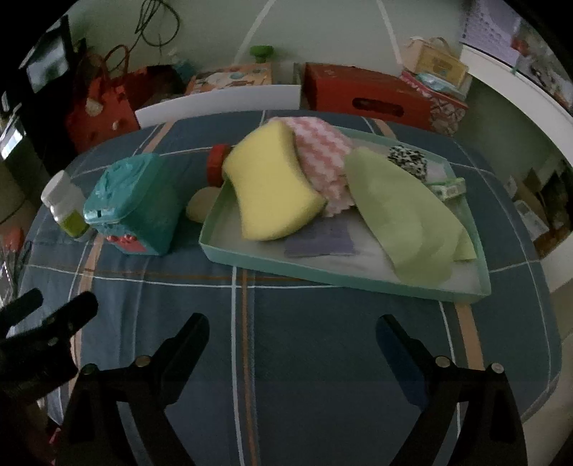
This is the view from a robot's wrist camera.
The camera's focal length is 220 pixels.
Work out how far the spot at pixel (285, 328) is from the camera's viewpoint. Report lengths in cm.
It's 16.7cm away.
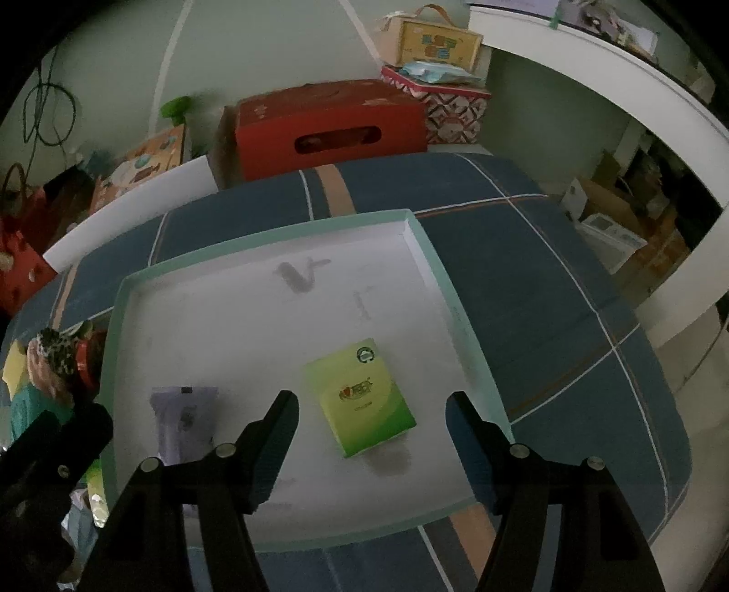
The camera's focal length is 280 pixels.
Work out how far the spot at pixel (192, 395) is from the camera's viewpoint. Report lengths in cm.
It's 15.0cm away.
